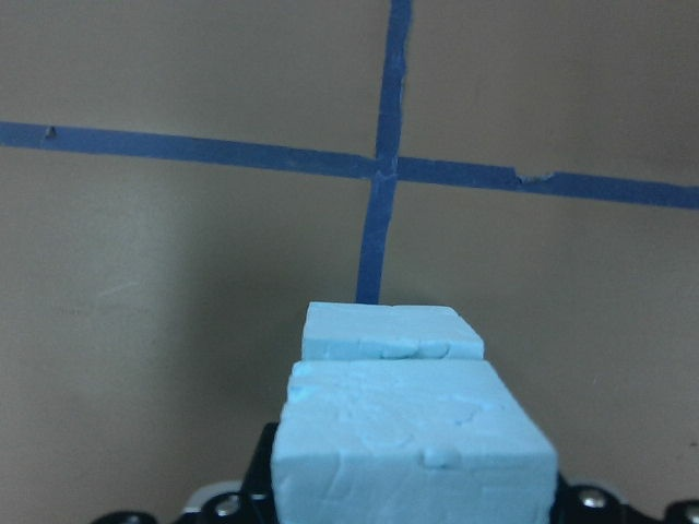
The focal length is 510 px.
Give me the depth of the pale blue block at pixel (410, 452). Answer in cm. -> It's roughly 11.1 cm from the lens.
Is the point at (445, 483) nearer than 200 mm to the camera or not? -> Yes.
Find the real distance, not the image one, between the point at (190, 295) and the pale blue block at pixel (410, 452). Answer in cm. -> Around 13.7 cm.
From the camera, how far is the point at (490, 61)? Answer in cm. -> Close to 20.6 cm.
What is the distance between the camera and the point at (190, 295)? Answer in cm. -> The camera is 21.8 cm from the point at (190, 295).
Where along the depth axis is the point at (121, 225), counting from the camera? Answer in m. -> Approximately 0.214 m.
